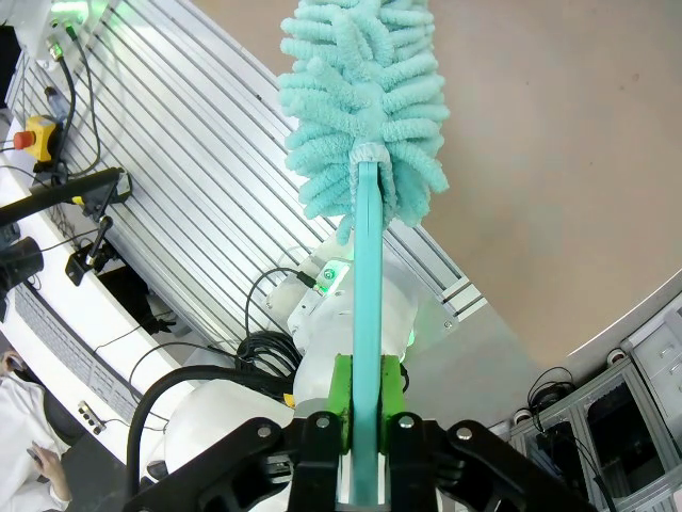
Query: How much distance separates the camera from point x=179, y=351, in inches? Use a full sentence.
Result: The estimated depth of point x=179, y=351 from the camera is 26.7 inches.
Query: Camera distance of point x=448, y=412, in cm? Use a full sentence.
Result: Point x=448, y=412 is at a depth of 159.0 centimetres.
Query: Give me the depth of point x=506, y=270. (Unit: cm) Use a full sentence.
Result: Point x=506, y=270 lies at roughly 38.7 centimetres from the camera.
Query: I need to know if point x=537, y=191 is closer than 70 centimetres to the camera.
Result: Yep
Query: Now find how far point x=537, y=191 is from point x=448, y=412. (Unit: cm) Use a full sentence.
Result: Measured in 3D, the distance from point x=448, y=412 to point x=537, y=191 is 147.0 centimetres.
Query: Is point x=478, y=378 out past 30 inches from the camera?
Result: Yep
